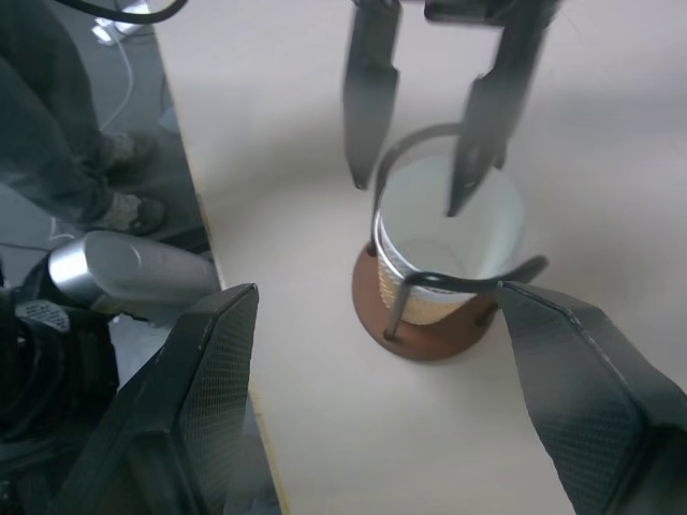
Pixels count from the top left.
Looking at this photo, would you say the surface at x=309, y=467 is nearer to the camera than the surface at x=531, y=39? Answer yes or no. No.
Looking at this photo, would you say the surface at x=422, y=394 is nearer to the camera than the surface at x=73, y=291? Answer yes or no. Yes.
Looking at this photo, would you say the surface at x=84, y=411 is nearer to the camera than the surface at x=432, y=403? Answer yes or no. No.
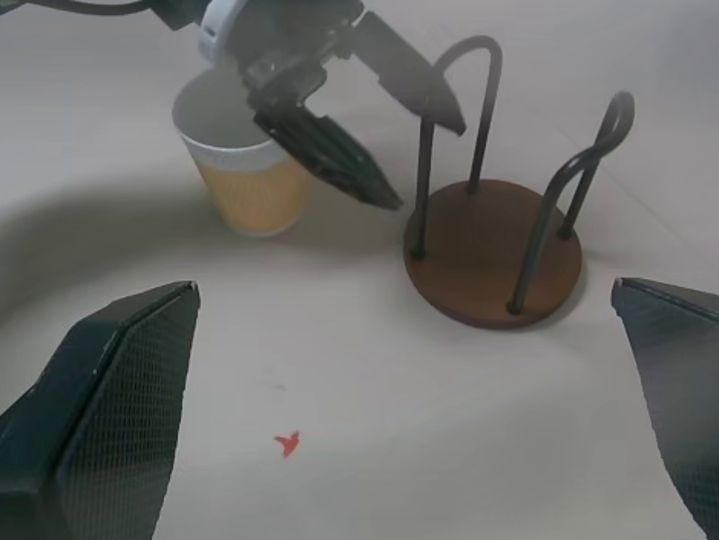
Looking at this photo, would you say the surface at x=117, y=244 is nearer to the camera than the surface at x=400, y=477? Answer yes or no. No.
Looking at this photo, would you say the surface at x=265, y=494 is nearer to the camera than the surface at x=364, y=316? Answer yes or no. Yes.
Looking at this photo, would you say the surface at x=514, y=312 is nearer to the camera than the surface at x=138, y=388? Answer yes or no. No.
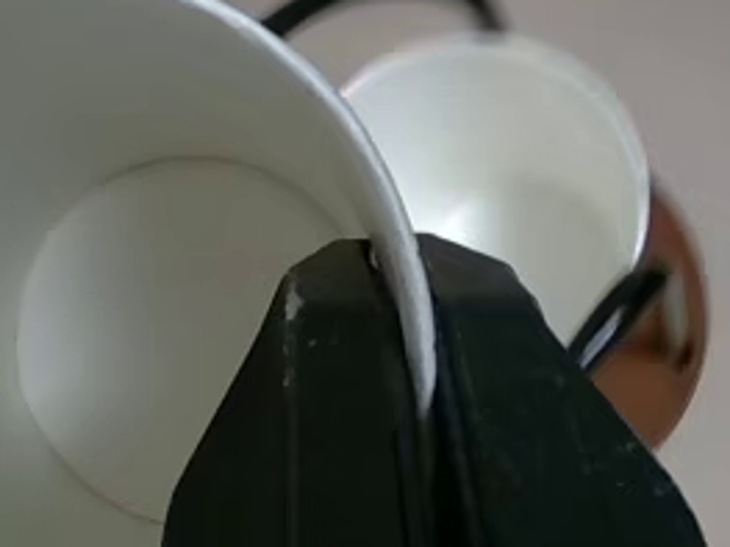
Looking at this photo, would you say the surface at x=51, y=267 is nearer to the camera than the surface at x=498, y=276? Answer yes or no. No.
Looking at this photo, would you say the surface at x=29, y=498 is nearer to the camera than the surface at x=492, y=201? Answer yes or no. Yes.
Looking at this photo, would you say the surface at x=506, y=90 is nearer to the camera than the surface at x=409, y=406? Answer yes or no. No.
